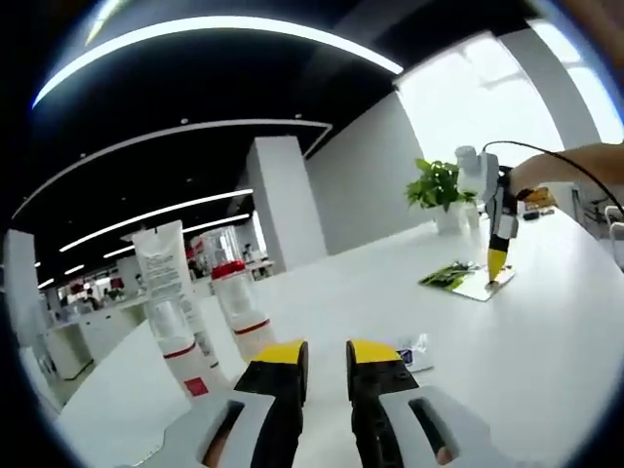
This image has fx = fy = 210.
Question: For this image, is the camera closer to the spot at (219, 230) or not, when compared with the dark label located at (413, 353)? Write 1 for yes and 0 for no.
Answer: 0

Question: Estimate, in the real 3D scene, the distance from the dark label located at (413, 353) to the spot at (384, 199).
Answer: 2.786 m

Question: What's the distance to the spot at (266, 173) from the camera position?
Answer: 2.690 m

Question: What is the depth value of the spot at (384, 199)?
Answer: 2.733 m

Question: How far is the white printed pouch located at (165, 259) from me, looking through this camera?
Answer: 0.163 m

